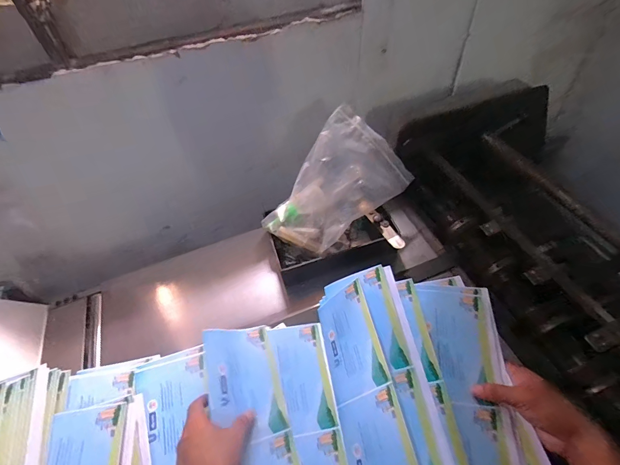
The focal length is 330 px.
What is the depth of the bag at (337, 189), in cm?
59.7
